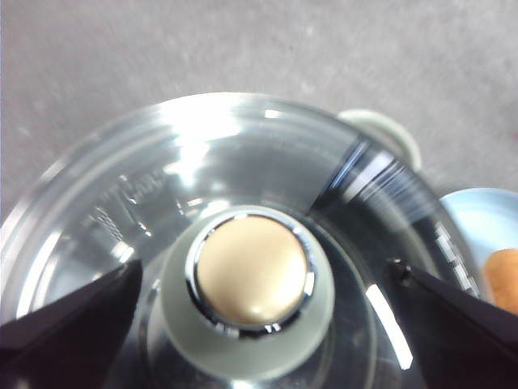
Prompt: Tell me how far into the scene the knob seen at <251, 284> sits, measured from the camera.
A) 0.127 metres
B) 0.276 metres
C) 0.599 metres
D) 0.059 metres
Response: A)

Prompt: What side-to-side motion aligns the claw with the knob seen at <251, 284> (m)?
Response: left 0.005 metres

